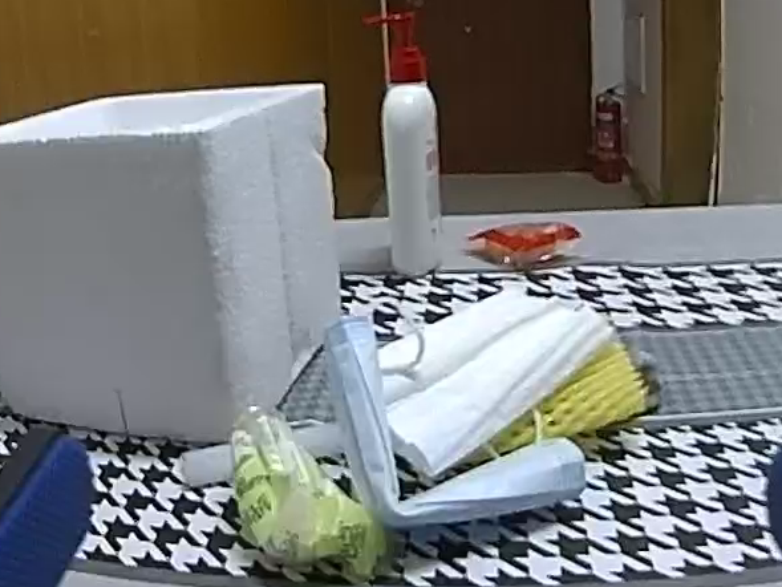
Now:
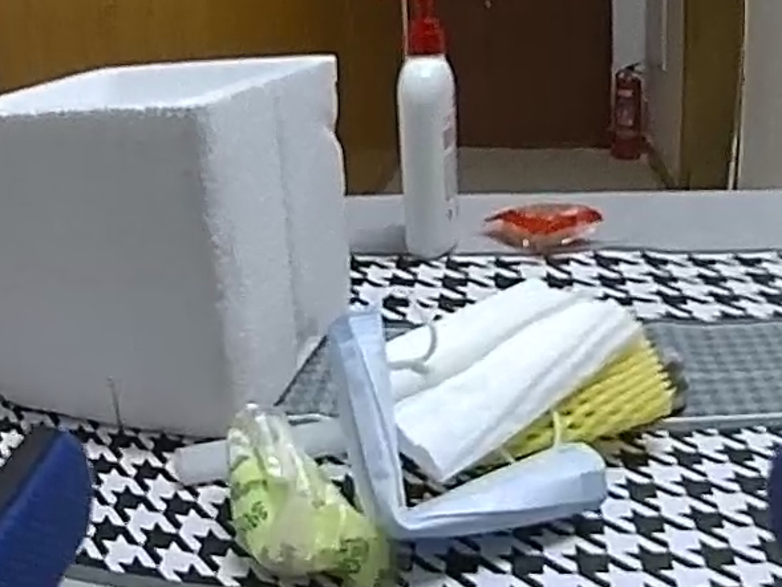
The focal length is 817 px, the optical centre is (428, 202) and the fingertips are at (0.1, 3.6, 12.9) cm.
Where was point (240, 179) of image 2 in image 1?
[238, 197]
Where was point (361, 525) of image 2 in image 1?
[358, 514]
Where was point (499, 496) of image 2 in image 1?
[486, 486]
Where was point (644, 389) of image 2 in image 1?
[619, 388]
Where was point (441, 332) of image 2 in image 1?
[428, 340]
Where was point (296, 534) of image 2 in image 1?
[299, 523]
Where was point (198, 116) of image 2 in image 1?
[200, 140]
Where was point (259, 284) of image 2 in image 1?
[256, 296]
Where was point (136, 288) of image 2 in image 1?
[141, 302]
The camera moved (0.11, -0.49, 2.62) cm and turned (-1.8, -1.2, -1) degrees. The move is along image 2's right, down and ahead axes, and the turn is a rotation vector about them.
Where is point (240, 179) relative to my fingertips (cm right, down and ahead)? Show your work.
In image 1: (238, 197)
Lens distortion: small
Corrected for the turn = (238, 197) rotated by (1.8, 1.2, 1) degrees = (256, 168)
Disparity in x = 256 − 240 = 16 px
Pixels from centre = 256 − 428 = -172 px
Depth = (focal length × move right − pixels from centre × move ahead) / disparity = (817 × 0.11 − (-172) × 2.62) / 16 = (89.87 − (-450.64)) / 16 = 540.51 / 16 = 33.8 cm
Right of the camera = (x − centre x) × depth / focal length = (240 − 428) × 33.8 / 817 = -7.8 cm
Down from the camera = (y − centre y) × depth / focal length = (179 − 202) × 33.8 / 817 = -1.0 cm
From the fingertips = (right, down, depth) − fingertips = (-7.8, -1.0, 33.8) − (0.1, 3.6, 12.9) = (-7.9, -4.6, 20.9) cm
Would closing now pinch that exact spot? no
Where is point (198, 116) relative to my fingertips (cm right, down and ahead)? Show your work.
In image 1: (200, 140)
Lens distortion: small
Corrected for the turn = (200, 140) rotated by (1.8, 1.2, 1) degrees = (219, 111)
Disparity in x = 219 − 198 = 21 px
Pixels from centre = 219 − 428 = -209 px
Depth = (focal length × move right − pixels from centre × move ahead) / disparity = (817 × 0.11 − (-209) × 2.62) / 21 = (89.87 − (-547.58)) / 21 = 637.45 / 21 = 30.4 cm
Right of the camera ≈ -8.8 cm
Down from the camera ≈ -3.3 cm
From the fingertips = (right, down, depth) − fingertips = (-8.8, -3.3, 30.4) − (0.1, 3.6, 12.9) = (-8.9, -6.9, 17.5) cm
Would closing now pinch that exact spot? no
